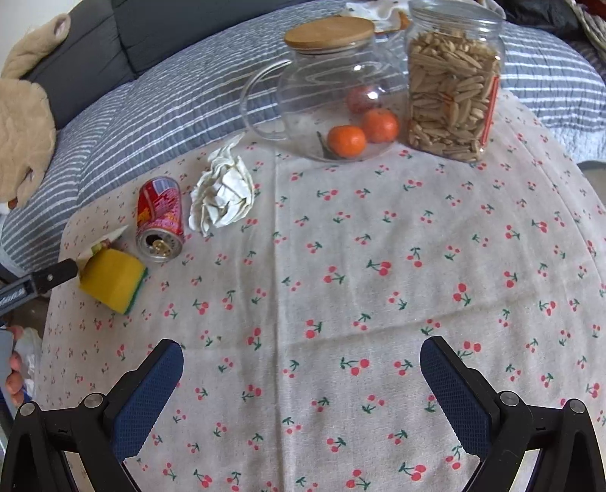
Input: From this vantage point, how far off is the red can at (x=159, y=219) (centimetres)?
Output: 24.4 cm
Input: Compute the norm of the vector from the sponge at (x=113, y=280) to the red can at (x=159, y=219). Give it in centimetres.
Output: 8.2 cm
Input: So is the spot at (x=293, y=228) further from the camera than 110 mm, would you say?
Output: yes
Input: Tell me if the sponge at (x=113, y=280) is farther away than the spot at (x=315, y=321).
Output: yes
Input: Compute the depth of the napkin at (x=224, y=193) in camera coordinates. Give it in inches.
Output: 8.9 in
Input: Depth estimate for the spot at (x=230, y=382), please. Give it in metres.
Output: 0.185 m
